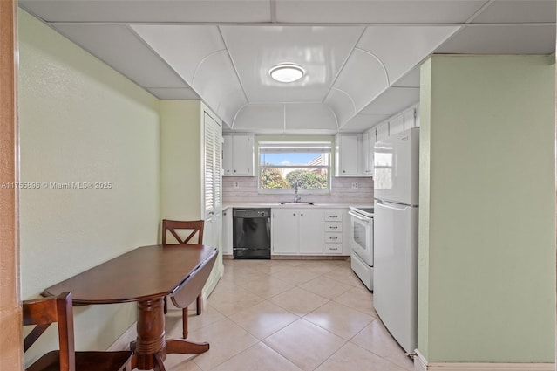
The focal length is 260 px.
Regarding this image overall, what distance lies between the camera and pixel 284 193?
4.78 meters

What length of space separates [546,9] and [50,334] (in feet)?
9.85

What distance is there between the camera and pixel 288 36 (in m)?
2.11

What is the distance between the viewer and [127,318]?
81.4 inches

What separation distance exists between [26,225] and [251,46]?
79.1 inches

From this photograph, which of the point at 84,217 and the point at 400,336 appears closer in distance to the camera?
the point at 84,217

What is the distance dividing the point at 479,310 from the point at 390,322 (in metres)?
0.69

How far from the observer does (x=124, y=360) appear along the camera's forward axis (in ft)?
4.09

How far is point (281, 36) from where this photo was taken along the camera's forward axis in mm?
2113

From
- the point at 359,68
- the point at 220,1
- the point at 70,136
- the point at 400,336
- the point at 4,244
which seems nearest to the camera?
the point at 4,244

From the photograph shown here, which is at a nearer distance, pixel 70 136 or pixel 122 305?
pixel 70 136

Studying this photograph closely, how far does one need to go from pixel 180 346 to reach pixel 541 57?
317 centimetres

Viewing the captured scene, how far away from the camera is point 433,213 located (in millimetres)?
1674

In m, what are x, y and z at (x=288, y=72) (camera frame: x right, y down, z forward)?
(0.11, -1.17, 2.65)

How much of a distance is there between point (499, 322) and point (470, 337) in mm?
210

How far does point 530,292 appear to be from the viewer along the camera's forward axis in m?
1.66

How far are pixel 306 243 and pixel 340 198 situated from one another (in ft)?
3.69

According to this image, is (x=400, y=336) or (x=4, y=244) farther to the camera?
(x=400, y=336)

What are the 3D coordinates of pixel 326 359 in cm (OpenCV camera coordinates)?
(35, 127, 187)

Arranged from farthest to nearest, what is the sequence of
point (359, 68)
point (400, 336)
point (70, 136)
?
point (359, 68) → point (400, 336) → point (70, 136)

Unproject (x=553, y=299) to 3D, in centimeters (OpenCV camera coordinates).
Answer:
(186, 77, 172)

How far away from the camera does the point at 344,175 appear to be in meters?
4.48

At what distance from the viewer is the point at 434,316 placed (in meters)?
1.68
